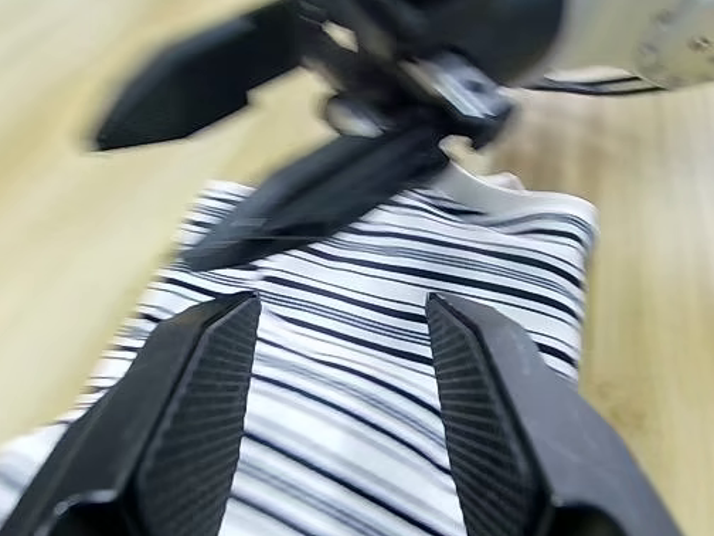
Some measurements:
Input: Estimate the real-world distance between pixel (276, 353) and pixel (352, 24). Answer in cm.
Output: 12.9 cm
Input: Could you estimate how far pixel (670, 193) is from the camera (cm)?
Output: 24.3 cm
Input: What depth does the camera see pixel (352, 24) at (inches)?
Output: 6.0 in
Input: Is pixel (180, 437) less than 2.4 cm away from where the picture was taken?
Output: no
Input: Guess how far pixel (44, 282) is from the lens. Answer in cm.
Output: 21.0 cm
